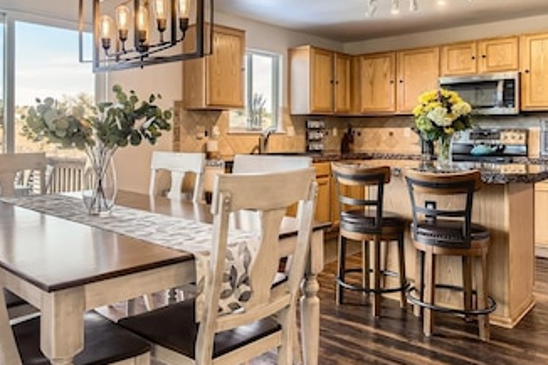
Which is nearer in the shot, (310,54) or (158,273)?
(158,273)

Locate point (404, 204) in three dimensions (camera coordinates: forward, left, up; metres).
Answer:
(3.81, -0.90, -0.14)

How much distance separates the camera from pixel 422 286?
11.2ft

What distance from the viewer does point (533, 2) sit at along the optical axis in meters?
5.02

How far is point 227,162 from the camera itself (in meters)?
4.76

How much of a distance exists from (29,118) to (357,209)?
2.68 m

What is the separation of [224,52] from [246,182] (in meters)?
3.51

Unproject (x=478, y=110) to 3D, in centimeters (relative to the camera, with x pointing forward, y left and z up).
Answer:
(578, -217, 81)

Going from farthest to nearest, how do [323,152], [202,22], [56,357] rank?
[323,152]
[202,22]
[56,357]

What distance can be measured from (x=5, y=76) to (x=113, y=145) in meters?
1.79

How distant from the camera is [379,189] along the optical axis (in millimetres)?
3313

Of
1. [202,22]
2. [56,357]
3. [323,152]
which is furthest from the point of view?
[323,152]

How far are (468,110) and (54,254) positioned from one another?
289 cm

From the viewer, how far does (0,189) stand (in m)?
2.84

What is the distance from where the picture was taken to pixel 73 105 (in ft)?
7.33

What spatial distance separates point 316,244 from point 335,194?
3617 millimetres

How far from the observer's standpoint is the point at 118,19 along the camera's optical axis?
2.45 meters

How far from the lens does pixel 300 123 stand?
6328 millimetres

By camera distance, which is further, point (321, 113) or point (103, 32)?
point (321, 113)

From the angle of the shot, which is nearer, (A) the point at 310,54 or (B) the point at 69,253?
(B) the point at 69,253

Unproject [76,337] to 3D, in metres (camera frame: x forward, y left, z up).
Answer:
(1.45, 0.57, -0.43)

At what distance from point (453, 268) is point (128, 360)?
2463mm

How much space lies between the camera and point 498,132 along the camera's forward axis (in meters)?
5.90
